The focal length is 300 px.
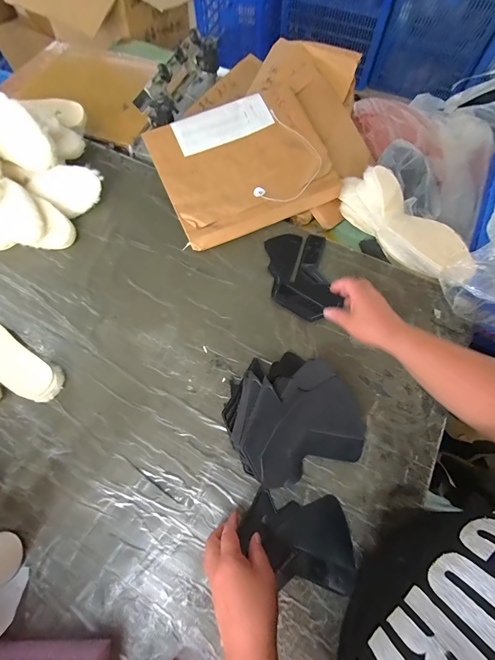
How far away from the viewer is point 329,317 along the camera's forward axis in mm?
491

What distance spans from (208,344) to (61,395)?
0.858 ft

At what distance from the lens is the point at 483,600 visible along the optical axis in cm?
20.3

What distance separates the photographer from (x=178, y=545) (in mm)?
435

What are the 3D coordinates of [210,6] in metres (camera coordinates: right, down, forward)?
(-0.219, -1.914, 1.797)

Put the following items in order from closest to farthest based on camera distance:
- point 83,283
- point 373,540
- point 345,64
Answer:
point 373,540
point 83,283
point 345,64

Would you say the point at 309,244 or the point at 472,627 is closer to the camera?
the point at 472,627

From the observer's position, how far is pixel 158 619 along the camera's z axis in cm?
40.4

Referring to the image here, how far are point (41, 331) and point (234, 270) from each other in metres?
0.37

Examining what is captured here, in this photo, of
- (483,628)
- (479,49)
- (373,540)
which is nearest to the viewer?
(483,628)

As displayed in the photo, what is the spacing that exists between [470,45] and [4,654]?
2.75 m

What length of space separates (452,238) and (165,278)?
0.56 meters

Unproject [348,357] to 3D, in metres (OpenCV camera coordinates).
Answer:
(0.178, 0.049, 0.537)

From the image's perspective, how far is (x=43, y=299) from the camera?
1.887ft

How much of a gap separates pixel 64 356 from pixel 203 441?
286mm

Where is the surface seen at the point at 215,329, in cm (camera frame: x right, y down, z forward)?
(-5.9, -0.1, 56.1)

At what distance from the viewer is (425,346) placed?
0.39 m

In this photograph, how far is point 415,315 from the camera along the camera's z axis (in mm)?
563

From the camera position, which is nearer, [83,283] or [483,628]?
[483,628]

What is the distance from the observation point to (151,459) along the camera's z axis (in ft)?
1.57

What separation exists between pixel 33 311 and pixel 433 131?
983 millimetres

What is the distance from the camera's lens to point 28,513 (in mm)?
452
